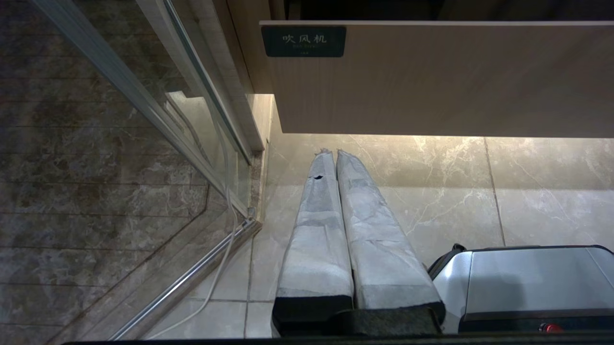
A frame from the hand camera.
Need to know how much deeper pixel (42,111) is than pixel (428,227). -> Approx. 10.1cm.
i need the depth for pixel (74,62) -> Approx. 78.1cm.
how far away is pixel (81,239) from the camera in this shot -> Approx. 61.7cm.
